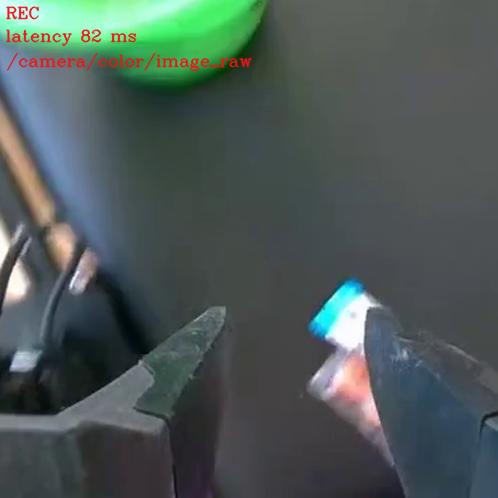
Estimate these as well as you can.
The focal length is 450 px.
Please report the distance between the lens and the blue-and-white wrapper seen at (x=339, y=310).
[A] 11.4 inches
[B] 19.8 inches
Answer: A
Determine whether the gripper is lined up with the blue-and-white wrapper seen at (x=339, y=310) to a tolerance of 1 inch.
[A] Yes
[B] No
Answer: B
